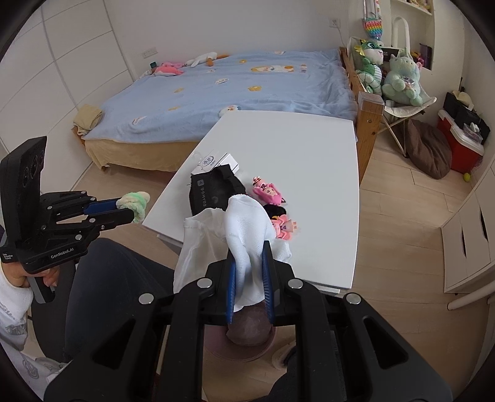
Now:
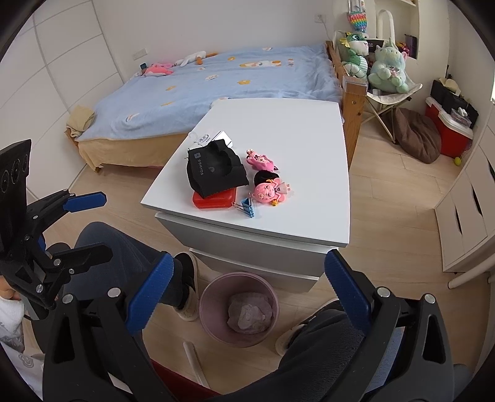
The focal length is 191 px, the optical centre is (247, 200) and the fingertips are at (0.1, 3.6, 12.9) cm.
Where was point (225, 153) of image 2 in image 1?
[230, 182]
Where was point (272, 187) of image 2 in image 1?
[278, 225]
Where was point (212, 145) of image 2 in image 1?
[217, 171]
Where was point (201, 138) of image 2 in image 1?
[205, 160]
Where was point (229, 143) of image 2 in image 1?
[235, 166]
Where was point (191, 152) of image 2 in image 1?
[194, 178]
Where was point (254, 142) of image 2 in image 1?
[262, 165]
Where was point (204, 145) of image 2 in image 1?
[208, 171]
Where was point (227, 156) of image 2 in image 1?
[232, 186]
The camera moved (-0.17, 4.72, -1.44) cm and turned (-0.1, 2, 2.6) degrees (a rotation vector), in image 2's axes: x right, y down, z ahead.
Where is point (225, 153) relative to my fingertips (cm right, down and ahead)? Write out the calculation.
Same point in image 1: (230, 182)
Lens distortion: small
With the camera's turn undone = (230, 182) rotated by (0.1, -2, -2.6) degrees = (222, 183)
Disparity in y = 183 − 153 = 30 px
Pixels from centre = 183 − 200 = -17 px
Depth = (focal length × move down − pixels from centre × move ahead) / disparity = (191 × 4.72 − (-17) × (-1.44)) / 30 = (901.52 − 24.48) / 30 = 877.04 / 30 = 29.2 cm
Right of the camera ≈ -3.4 cm
Down from the camera ≈ -7.4 cm
From the fingertips = (right, down, depth) − fingertips = (-3.4, -7.4, 29.2) − (0.1, 3.6, 12.9) = (-3.5, -11.0, 16.3) cm
Is that point where the fingertips would close? no
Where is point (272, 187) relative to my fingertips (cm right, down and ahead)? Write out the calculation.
Same point in image 1: (278, 225)
Lens distortion: small
With the camera's turn undone = (278, 225) rotated by (0.1, -2, -2.6) degrees = (272, 223)
Disparity in y = 223 − 187 = 36 px
Pixels from centre = 223 − 200 = 23 px
Depth = (focal length × move down − pixels from centre × move ahead) / disparity = (191 × 4.72 − 23 × (-1.44)) / 36 = (901.52 − (-33.12)) / 36 = 934.64 / 36 = 26.0 cm
Right of the camera = (x − centre x) × depth / focal length = (272 − 247) × 26.0 / 191 = 3.4 cm
Down from the camera = (y − centre y) × depth / focal length = (187 − 200) × 26.0 / 191 = -1.8 cm
From the fingertips = (right, down, depth) − fingertips = (3.4, -1.8, 26.0) − (0.1, 3.6, 12.9) = (3.3, -5.4, 13.1) cm
Is that point where the fingertips would close? no
